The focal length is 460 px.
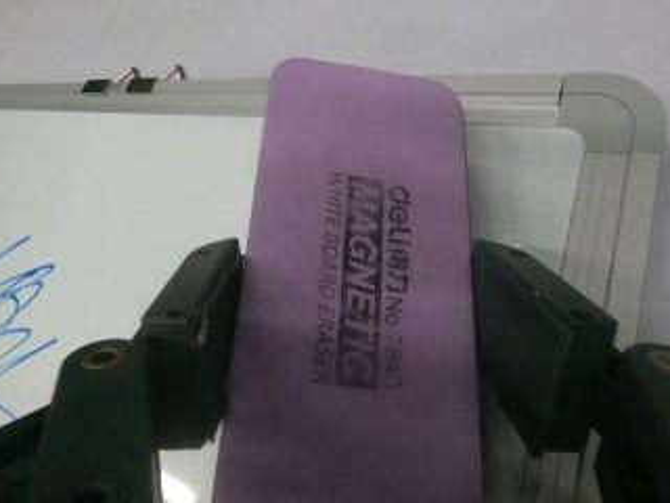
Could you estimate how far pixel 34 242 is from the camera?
200 millimetres

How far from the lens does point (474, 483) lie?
0.08 metres

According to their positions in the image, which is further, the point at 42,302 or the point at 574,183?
the point at 42,302

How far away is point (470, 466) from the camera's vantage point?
81 millimetres

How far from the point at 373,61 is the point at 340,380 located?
0.453 feet

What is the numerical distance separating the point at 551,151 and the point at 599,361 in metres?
0.08

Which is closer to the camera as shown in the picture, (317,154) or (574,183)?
(317,154)

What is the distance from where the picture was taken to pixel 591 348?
0.224 feet

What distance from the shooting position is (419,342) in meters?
0.09

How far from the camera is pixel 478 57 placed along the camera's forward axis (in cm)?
16.3

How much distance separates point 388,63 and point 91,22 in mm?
215

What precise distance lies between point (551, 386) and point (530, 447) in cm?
1.4

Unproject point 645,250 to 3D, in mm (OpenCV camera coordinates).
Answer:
(74, 0, 113)

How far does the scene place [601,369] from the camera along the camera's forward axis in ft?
0.23

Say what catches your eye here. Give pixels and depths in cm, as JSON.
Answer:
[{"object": "purple magnetic eraser", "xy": [359, 260], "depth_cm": 9.1}]

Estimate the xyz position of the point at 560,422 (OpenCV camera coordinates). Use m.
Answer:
(0.035, 0.027, 0.073)

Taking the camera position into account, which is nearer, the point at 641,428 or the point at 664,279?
the point at 641,428

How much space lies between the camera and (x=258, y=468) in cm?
7.7
